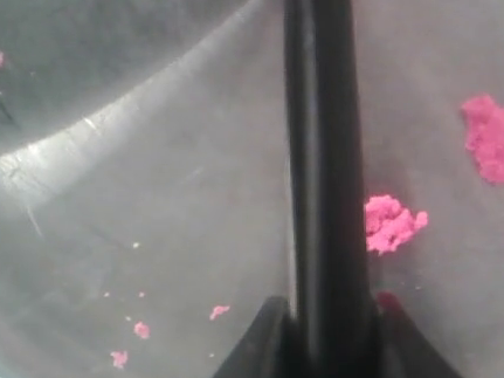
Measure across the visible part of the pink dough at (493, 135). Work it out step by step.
True span ≈ 2.2 cm
Edge pixels: (488, 95), (499, 183)
Apparent span = √((499 - 488)² + (183 - 95)²) = 89 px
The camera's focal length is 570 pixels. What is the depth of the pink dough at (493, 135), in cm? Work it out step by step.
Distance = focal length × true span / apparent span = 570 × 2.2 / 89 = 14.1 cm
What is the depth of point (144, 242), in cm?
14.5
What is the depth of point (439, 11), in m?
0.142
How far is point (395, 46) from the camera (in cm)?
14.4
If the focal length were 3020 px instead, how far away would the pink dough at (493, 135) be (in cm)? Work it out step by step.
Distance = focal length × true span / apparent span = 3020 × 2.2 / 89 = 74.7 cm
